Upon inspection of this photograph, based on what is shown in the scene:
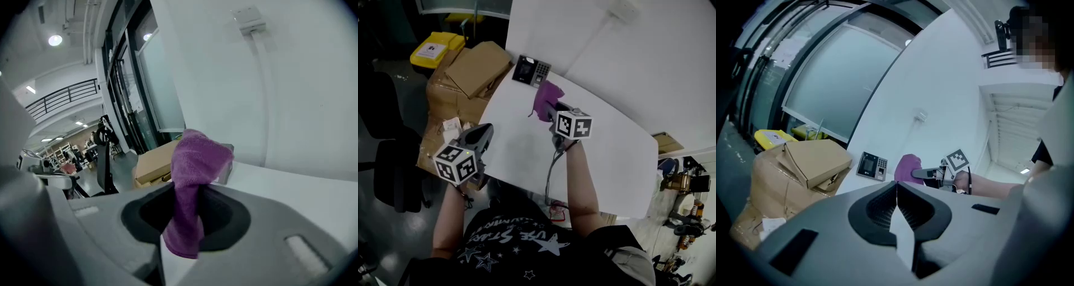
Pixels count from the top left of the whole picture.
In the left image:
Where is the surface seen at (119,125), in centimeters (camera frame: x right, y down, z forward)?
(-217.1, -60.9, 304.3)

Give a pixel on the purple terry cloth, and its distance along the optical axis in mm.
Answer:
(194, 161), 96 mm

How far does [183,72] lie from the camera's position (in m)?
0.334

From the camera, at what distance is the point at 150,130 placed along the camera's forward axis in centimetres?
134.7

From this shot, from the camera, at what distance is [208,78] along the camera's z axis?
0.290 metres

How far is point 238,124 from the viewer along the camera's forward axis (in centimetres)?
29.6

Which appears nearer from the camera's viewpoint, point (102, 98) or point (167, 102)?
point (167, 102)

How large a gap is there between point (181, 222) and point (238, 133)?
0.338m

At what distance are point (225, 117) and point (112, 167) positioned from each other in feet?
10.517

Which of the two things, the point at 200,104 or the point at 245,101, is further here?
the point at 200,104

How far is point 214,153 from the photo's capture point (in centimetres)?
9.8

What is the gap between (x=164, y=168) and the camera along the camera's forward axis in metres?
0.397

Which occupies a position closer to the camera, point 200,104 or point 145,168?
point 200,104

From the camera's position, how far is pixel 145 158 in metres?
0.501

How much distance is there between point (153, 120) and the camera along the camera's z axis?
1.297 metres

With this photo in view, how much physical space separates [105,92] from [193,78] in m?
3.834

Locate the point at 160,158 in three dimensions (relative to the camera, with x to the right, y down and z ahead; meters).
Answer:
(-0.092, 0.074, 0.455)

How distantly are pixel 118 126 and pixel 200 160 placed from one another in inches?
146.87
